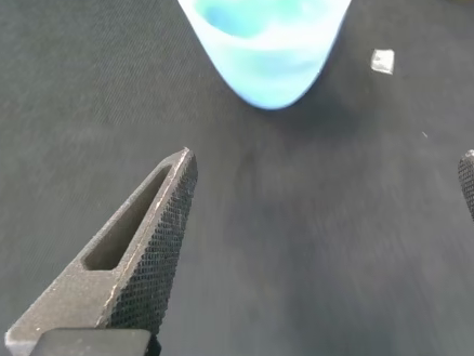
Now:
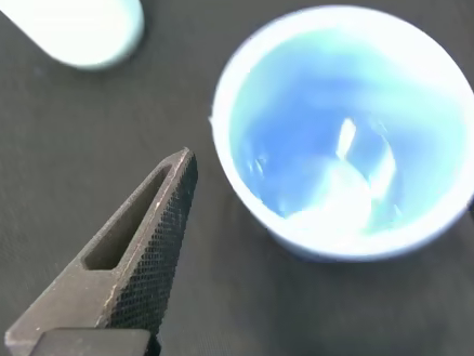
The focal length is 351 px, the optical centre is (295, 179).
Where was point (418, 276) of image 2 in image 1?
[340, 129]
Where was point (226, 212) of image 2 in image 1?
[187, 84]
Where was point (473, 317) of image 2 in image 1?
[381, 158]
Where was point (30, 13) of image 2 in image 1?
out of view
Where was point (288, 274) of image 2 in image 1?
[239, 130]
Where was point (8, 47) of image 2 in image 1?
out of view
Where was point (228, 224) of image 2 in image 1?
[190, 93]
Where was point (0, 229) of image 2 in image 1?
out of view
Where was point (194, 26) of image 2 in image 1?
out of view
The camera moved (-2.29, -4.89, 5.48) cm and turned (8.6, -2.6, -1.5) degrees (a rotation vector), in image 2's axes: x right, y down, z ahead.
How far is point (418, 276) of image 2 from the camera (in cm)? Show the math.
In image 1: (340, 129)
Lens distortion: small
Without the rotation = (340, 129) rotated by (-8.6, 2.6, 1.5) degrees = (356, 183)
Parallax in y = 183 - 276 = -93 px
Pixels from centre = 183 - 179 = 4 px
Depth = (focal length * move down - pixels from centre * move ahead) / parallax = (351 * (-4.89) - 4 * 5.48) / (-93) = (-1716.39 - 21.92) / (-93) = -1738.31 / (-93) = 18.7 cm
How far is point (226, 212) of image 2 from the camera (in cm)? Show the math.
In image 1: (187, 84)
Lens distortion: small
Without the rotation = (187, 84) rotated by (-8.6, 2.6, 1.5) degrees = (209, 137)
Parallax in y = 137 - 212 = -75 px
Pixels from centre = 137 - 179 = -42 px
Depth = (focal length * move down - pixels from centre * move ahead) / parallax = (351 * (-4.89) - (-42) * 5.48) / (-75) = (-1716.39 - (-230.16)) / (-75) = -1486.23 / (-75) = 19.8 cm
